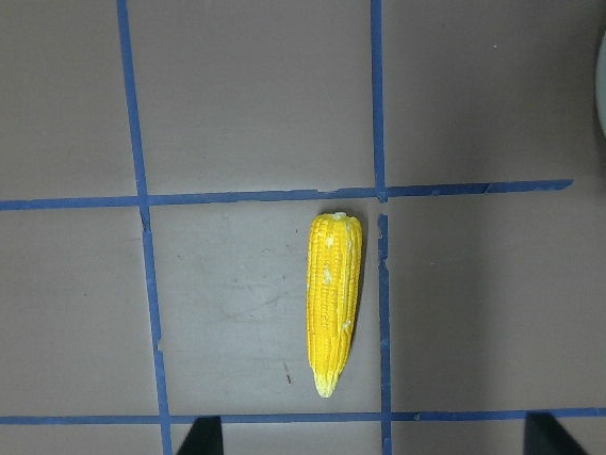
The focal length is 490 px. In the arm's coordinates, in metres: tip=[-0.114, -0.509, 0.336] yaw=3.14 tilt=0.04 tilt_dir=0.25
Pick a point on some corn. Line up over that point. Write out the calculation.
Corn: at (333, 260)
Spot straight below the gripper: (358, 271)
Gap right in the image ≈ -0.021 m
Gap up in the image ≈ 0.012 m
Image right, in the arm's axes = (cos(yaw), sin(yaw)) = (cos(3.14), sin(3.14)) = (-1.000, 0.002)
Image up, in the arm's axes = (-sin(yaw), cos(yaw)) = (-0.002, -1.000)
Move = gap right · image right + gap up · image up = -0.021 · (-1.000, 0.002) + 0.012 · (-0.002, -1.000) = (0.021, -0.012) m
New position = tip + move = (-0.114, -0.509) + (0.021, -0.012) = (-0.093, -0.521) m
Distance to move = √(0.021² + (-0.012)²) = 0.024 m
Lined up to begin with (within 0.02 m)? 0.024 ≥ 0.02, so no
